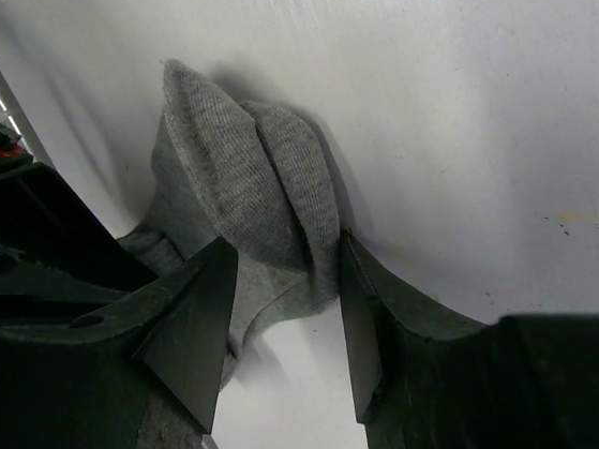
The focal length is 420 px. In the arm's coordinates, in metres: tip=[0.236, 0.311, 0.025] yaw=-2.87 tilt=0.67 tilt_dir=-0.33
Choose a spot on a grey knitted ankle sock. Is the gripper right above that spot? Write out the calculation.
Grey knitted ankle sock: pixel (241, 170)
Where the gripper would land: (286, 242)
Offset right in the picture: about -0.009 m
Offset up in the picture: about 0.030 m
Picture right, in the arm's axes = (cos(yaw), sin(yaw)) = (cos(-2.87), sin(-2.87)) = (-0.963, -0.268)
Picture up, in the arm's axes = (-sin(yaw), cos(yaw)) = (0.268, -0.963)
Move = offset right * picture right + offset up * picture up = -0.009 * (-0.963, -0.268) + 0.030 * (0.268, -0.963) = (0.017, -0.026) m
Goal = tip + move = (0.236, 0.311) + (0.017, -0.026) = (0.253, 0.285) m
Distance to move = sqrt(0.017^2 + (-0.026)^2) = 0.031 m
Lined up (within 0.02 m)? 0.031 >= 0.02, so no
